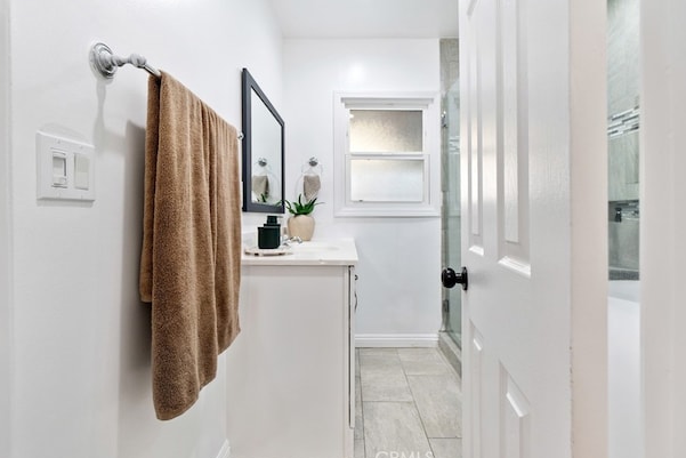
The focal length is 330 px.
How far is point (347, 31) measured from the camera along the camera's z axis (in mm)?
2509

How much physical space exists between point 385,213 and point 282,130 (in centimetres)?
103

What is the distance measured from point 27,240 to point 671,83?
2.67ft

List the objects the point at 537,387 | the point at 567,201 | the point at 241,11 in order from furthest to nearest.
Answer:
the point at 241,11, the point at 537,387, the point at 567,201

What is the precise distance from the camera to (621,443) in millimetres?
332

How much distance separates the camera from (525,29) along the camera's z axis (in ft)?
1.60

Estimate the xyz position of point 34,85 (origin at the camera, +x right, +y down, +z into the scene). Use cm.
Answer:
(-51, -24, 54)

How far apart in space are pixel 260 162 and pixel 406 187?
1304 mm

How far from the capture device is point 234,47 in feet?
4.95

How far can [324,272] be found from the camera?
1.40 meters

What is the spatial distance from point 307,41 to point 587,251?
2.79 metres

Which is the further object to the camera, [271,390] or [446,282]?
[271,390]

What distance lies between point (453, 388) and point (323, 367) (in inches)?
40.5

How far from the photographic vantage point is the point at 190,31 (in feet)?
3.50

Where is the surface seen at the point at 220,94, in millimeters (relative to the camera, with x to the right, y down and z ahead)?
(-510, -563, 1358)

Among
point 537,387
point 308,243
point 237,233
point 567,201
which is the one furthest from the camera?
point 308,243

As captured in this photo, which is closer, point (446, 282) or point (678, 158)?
point (678, 158)

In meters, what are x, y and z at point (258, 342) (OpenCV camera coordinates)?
(-0.36, 0.49, 1.42)

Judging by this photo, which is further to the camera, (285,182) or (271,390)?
(285,182)

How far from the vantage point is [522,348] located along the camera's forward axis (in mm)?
504

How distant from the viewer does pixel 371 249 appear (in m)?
2.68

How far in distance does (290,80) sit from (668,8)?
2691 millimetres

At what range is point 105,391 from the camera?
0.70 meters
